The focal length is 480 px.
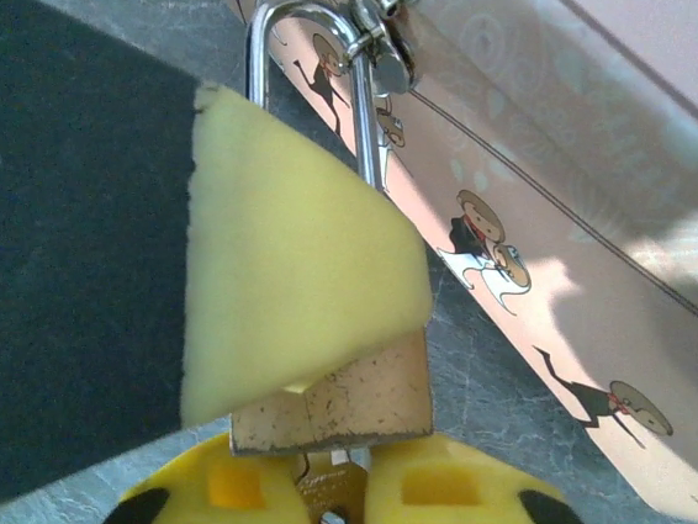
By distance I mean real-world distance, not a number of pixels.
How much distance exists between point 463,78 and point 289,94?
0.128 m

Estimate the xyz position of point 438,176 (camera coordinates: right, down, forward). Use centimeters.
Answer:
(2.1, -2.0, 11.6)

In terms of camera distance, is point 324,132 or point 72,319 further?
point 324,132

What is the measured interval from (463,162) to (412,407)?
0.175 ft

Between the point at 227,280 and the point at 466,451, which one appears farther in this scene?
the point at 466,451

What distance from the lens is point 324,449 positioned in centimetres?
6.6

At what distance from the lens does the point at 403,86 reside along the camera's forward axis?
0.092 m

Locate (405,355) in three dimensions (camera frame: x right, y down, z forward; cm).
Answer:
(0.8, 1.4, 7.3)

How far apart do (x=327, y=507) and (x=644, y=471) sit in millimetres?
96

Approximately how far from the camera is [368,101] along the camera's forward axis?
87 mm

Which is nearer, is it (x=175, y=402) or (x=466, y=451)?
(x=175, y=402)

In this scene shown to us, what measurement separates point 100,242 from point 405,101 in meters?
0.077

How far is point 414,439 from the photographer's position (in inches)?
3.07

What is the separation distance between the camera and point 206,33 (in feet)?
0.688

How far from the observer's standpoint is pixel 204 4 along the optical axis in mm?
214

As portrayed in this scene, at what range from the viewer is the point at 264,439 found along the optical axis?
6.4cm

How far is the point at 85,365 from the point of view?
0.141ft

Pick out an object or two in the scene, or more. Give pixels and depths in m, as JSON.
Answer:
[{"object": "key", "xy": [338, 497], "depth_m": 0.080}, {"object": "padlock", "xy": [357, 398], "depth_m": 0.068}, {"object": "silvery shackle", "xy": [302, 5], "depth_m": 0.087}]
